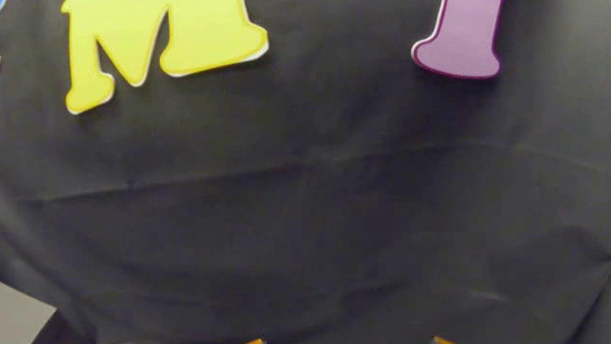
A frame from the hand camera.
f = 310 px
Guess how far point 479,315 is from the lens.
0.507 meters.
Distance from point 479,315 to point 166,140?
0.707 meters.
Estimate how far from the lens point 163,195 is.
0.477 meters.
